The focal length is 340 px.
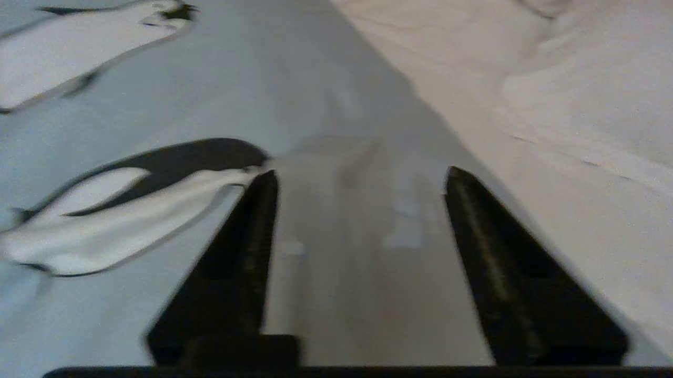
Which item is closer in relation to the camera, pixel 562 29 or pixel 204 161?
pixel 204 161

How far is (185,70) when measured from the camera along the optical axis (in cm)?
18.0

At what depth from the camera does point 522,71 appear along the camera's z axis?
495mm

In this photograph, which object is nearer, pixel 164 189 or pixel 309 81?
pixel 164 189

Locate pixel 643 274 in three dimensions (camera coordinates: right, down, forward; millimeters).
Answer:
(348, 94, 383)

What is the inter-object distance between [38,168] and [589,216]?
0.524 meters

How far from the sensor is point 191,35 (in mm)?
194

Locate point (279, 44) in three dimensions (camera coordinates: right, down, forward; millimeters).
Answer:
(-35, -90, 206)

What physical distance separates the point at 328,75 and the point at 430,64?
0.365 metres

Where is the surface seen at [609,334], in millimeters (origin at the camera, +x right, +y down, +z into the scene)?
(52, 27, 64)

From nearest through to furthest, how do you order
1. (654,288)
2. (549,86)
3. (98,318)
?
(98,318)
(654,288)
(549,86)

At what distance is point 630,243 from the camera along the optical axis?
1.328 ft

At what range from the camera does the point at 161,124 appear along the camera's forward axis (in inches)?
6.46

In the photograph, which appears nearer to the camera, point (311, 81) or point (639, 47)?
point (311, 81)

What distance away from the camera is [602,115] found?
1.468ft

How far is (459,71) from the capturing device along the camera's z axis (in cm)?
52.1

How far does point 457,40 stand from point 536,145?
22.8 centimetres

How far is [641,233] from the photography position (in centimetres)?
41.7

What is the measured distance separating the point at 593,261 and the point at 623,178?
15.9 centimetres

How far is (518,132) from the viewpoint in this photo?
0.475 meters

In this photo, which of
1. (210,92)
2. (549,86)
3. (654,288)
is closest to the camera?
(210,92)

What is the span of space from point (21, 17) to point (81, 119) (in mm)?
94

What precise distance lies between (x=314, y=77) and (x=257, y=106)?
0.144ft
